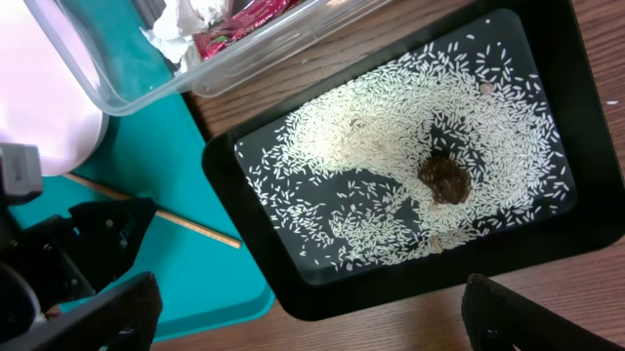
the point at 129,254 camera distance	267 millimetres.
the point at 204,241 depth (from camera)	337 millimetres.
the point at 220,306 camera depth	363 millimetres.
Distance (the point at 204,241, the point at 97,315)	279 millimetres.
